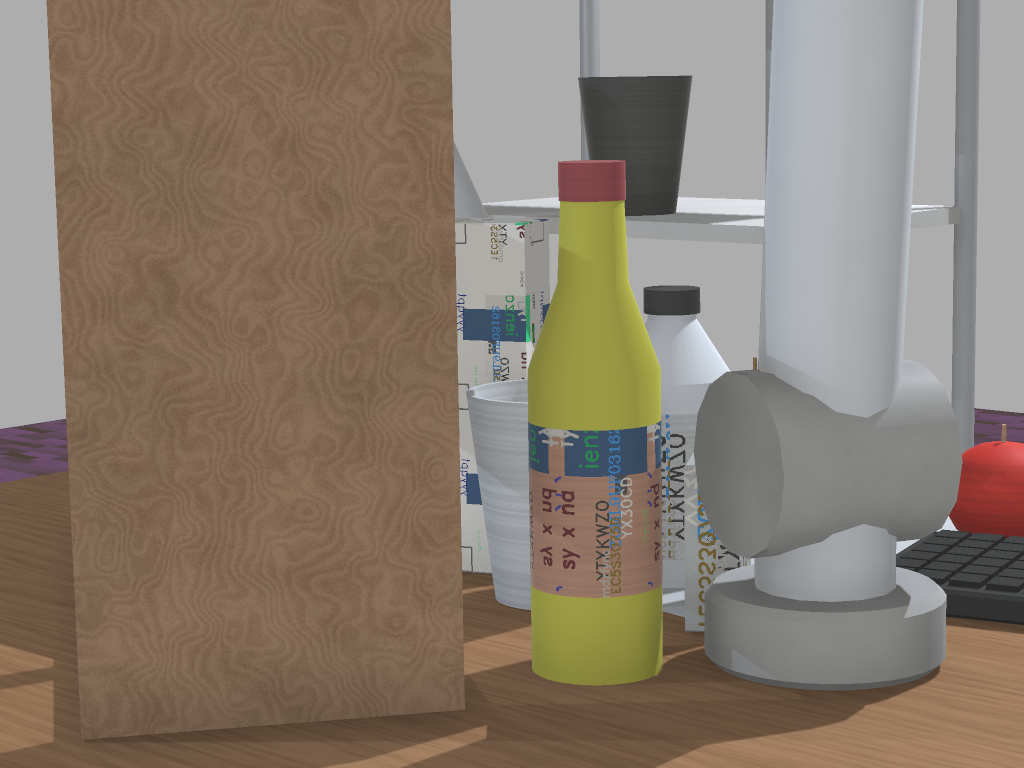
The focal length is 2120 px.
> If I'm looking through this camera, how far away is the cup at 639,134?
127.9 centimeters.
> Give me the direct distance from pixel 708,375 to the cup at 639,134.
22.6 centimeters.
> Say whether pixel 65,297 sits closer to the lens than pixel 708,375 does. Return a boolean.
True
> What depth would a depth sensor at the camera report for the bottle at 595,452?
93.0 centimeters.
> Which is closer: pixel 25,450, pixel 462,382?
Pixel 462,382.
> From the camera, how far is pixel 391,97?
86.6 centimeters.
